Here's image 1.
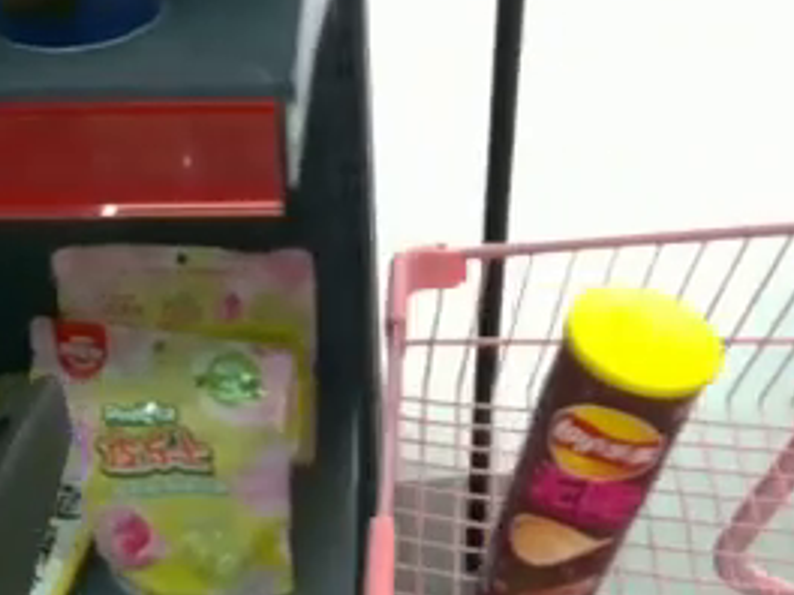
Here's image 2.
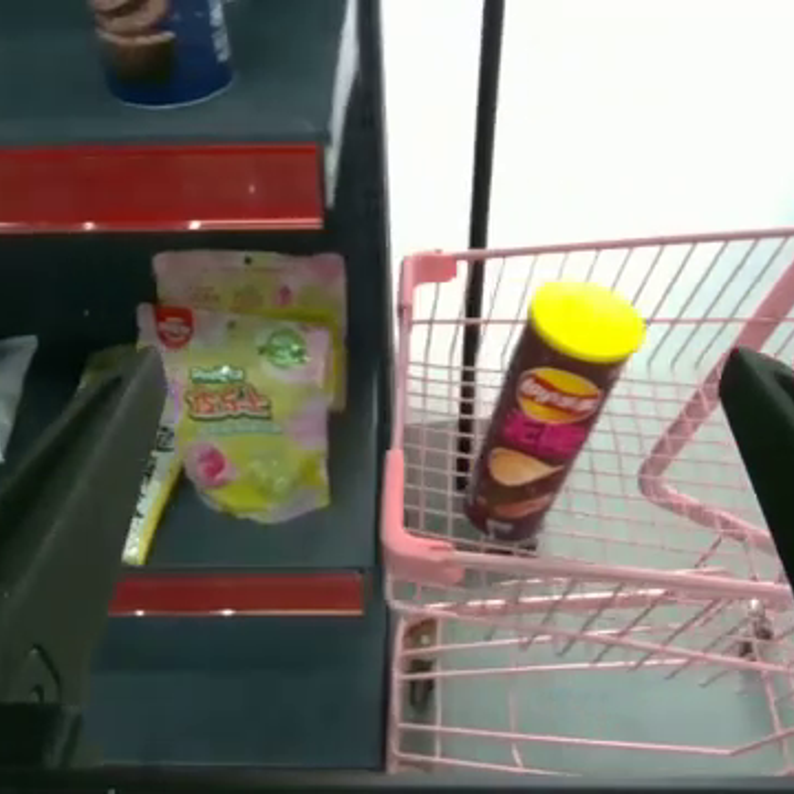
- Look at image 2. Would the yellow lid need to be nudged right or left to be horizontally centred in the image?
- Left
